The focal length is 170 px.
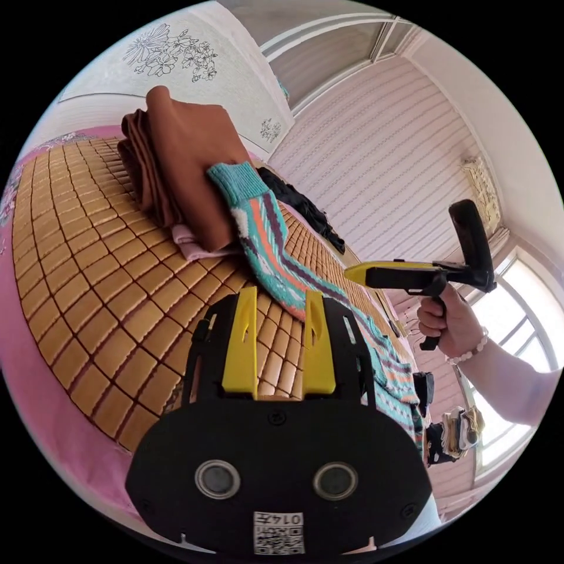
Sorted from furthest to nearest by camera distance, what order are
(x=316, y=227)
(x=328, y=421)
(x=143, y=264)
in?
(x=316, y=227)
(x=143, y=264)
(x=328, y=421)

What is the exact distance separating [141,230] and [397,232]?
216.5 centimetres

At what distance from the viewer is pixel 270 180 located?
0.760m

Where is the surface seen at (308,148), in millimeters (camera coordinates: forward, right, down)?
(1317, 254, -1424)

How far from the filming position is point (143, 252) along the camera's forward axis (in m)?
0.158

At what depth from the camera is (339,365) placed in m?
0.070

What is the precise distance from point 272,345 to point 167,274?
6.58 inches

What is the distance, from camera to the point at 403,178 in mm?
1255

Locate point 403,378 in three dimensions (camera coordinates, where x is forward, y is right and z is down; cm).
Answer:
(49.0, 46.5, 34.7)

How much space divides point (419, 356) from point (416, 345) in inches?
6.71

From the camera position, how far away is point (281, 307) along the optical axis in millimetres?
289

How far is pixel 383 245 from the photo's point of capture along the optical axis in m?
1.734

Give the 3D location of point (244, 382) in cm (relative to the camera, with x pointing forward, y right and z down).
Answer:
(6.3, -1.7, 4.0)

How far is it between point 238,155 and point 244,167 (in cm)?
5.8

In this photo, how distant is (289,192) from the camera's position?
0.806 m

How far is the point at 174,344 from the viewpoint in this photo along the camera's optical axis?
0.452 ft

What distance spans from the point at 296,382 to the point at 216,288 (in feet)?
0.565

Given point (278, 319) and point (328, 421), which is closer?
point (328, 421)

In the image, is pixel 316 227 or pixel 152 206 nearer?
pixel 152 206

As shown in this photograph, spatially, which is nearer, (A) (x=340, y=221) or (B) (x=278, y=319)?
(B) (x=278, y=319)

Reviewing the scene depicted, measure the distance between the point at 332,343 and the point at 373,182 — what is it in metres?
1.953

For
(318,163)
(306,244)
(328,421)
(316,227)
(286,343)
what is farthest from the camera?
(318,163)

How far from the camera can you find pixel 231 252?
0.258 m
